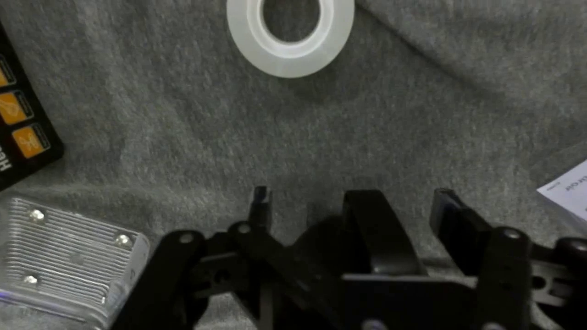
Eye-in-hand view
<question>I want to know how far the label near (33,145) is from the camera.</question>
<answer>The camera is 6.8 inches from the label near (33,145).</answer>
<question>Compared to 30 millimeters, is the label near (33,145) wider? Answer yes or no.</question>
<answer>no</answer>
